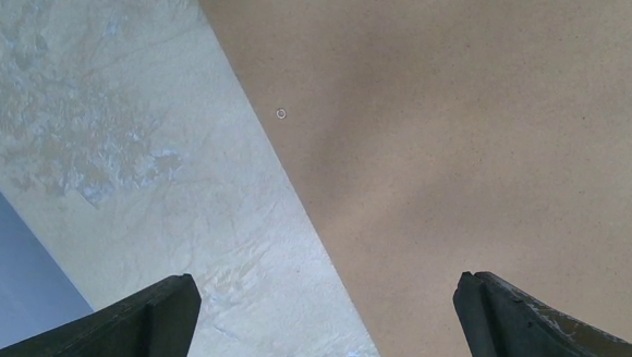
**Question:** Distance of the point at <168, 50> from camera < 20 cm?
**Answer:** no

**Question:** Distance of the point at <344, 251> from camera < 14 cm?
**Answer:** no

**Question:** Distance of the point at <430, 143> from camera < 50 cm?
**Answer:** yes

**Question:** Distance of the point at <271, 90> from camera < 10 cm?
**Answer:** no

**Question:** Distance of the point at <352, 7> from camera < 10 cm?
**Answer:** no

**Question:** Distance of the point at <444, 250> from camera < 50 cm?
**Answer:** yes

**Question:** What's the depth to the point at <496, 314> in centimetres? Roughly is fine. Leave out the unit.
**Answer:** 12

